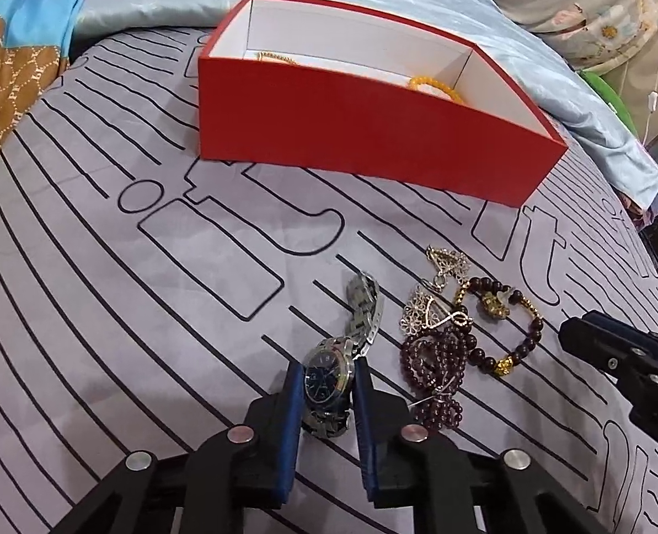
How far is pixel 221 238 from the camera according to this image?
0.511ft

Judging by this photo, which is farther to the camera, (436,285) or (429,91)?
(429,91)

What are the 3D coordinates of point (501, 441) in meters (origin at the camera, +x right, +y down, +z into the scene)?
(0.084, 0.084, 0.133)

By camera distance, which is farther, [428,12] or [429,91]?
[428,12]

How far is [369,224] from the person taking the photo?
18.2 cm

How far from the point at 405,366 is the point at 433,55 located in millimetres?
305

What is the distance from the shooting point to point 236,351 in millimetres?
131

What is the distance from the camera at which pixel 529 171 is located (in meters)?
0.193

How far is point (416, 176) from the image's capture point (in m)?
0.202

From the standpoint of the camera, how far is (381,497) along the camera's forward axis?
0.060m

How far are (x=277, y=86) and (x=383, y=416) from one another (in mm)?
146

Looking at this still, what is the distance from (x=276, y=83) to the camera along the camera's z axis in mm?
143

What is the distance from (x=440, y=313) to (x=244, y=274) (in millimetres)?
97

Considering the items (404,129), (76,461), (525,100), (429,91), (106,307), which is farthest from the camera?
(429,91)

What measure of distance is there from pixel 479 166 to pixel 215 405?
0.196 m

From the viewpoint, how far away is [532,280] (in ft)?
0.631

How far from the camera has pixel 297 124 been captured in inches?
6.54

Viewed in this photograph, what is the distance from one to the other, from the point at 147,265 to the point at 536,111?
10.77 inches

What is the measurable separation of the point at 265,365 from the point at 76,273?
0.325 ft

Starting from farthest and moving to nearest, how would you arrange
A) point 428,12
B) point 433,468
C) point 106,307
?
point 428,12 > point 106,307 > point 433,468

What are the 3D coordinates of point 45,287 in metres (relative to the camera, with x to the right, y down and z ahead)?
(-0.133, 0.008, 0.118)

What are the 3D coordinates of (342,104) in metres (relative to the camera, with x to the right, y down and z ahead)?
(0.007, -0.081, 0.156)
